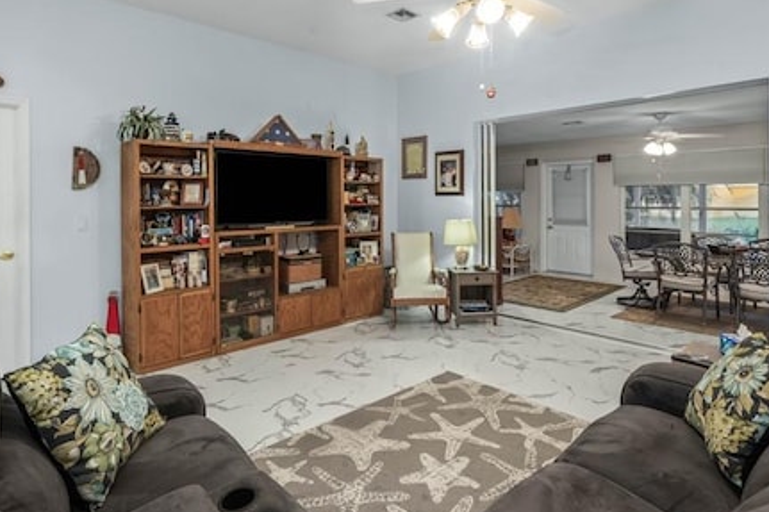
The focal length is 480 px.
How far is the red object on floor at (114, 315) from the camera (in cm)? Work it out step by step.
Edges: (112, 291), (112, 334)
True span ≈ 33.2 cm
Apparent span = 334 - 291 = 43 px
Distance = focal length × true span / apparent span = 480 × 33.2 / 43 = 370.6 cm
